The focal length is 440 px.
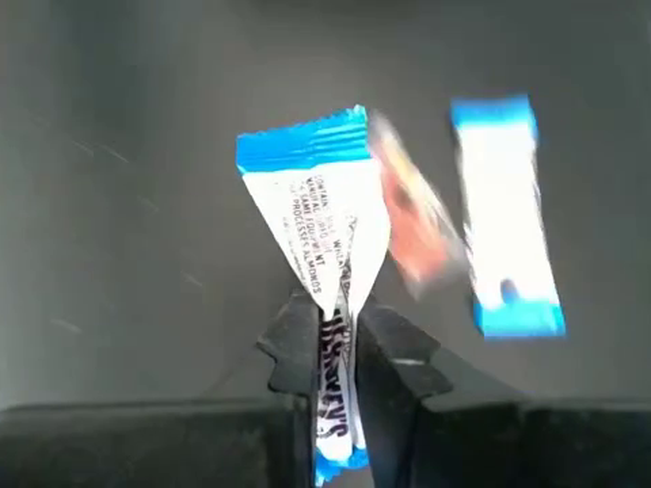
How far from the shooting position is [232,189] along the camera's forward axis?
7.65 inches

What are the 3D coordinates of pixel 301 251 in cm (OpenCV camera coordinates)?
(-0.6, 0.2, 10.4)

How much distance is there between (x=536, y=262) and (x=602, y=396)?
62 millimetres

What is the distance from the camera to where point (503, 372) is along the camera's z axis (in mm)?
194

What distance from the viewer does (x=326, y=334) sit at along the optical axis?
0.099 m

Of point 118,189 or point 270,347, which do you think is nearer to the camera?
point 270,347

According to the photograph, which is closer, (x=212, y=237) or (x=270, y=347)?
(x=270, y=347)

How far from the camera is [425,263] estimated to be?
0.636ft

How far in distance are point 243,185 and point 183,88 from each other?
0.172ft

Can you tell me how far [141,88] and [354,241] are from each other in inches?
5.81

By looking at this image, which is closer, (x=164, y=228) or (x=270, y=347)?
(x=270, y=347)

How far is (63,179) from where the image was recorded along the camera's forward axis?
0.632ft

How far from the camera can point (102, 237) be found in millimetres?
192

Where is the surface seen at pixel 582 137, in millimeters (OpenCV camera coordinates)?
(110, -46, 199)

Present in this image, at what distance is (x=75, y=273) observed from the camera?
0.191 meters

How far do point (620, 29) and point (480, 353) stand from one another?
0.501ft

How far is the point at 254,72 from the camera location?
0.197 meters
